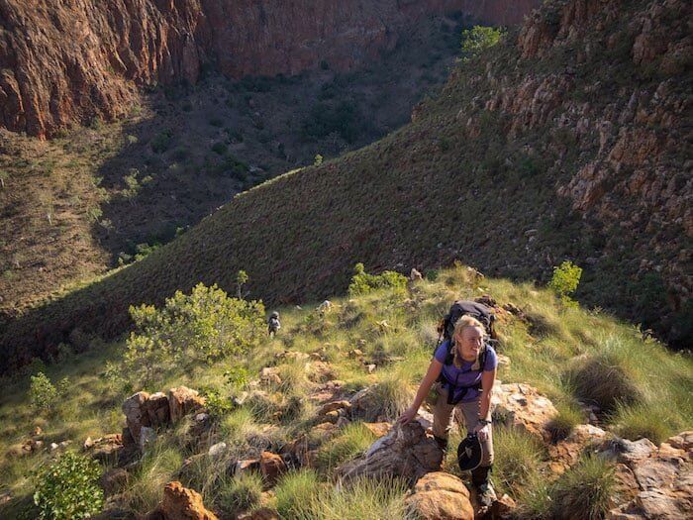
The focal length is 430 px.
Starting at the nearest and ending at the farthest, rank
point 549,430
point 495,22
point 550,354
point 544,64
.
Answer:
point 549,430
point 550,354
point 544,64
point 495,22

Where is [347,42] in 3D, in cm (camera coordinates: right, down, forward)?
(19, -2782, 5509)

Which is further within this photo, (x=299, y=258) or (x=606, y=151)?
(x=299, y=258)

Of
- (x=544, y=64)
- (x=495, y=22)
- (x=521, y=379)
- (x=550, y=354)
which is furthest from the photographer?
(x=495, y=22)

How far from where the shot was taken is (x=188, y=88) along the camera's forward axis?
46.2m

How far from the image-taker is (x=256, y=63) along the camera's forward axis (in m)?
52.1

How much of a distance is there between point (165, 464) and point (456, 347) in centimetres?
343

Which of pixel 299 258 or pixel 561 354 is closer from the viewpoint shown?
pixel 561 354

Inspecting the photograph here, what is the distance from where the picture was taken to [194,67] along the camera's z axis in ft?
156

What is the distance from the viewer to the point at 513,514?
3.02 m

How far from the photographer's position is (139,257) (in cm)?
2797

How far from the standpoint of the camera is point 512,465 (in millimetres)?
3420

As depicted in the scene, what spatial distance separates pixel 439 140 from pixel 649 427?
16819mm

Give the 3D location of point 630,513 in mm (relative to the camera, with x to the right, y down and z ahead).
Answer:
(1712, 1530, 2604)

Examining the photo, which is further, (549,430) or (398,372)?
(398,372)

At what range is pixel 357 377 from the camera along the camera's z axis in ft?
19.4

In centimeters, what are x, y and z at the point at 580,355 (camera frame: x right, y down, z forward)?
(304, 124, 561)

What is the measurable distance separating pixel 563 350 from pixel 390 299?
4343mm

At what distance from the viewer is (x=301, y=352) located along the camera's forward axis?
26.0ft

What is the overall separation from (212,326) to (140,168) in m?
30.6

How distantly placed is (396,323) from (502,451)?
455 centimetres

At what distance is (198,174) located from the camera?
38.0 metres

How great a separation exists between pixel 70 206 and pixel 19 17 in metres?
16.0
